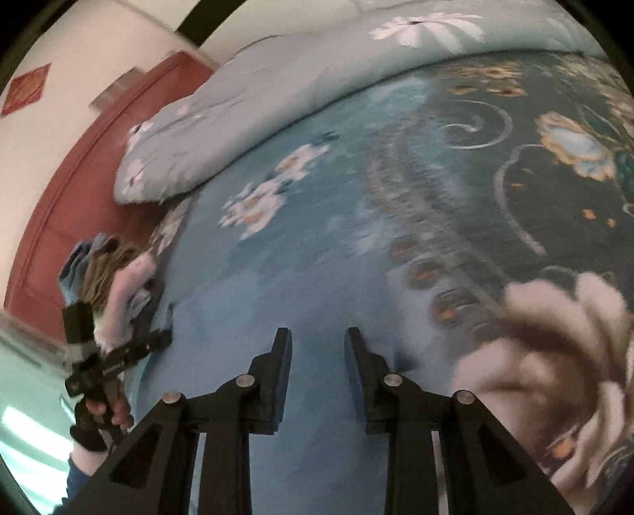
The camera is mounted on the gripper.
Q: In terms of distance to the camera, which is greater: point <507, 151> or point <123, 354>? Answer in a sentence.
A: Between point <507, 151> and point <123, 354>, the greater distance from the camera belongs to point <123, 354>.
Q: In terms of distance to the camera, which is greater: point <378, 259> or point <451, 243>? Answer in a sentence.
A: Between point <378, 259> and point <451, 243>, the greater distance from the camera belongs to point <378, 259>.
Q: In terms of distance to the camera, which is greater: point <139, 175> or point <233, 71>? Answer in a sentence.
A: Between point <139, 175> and point <233, 71>, the greater distance from the camera belongs to point <233, 71>.
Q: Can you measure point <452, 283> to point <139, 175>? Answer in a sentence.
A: From point <452, 283> to point <139, 175> it is 0.919 m.
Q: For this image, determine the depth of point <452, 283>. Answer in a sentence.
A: The distance from the camera to point <452, 283> is 0.119 m.
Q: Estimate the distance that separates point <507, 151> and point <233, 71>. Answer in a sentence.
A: The direct distance between point <507, 151> and point <233, 71> works out to 1.171 m.
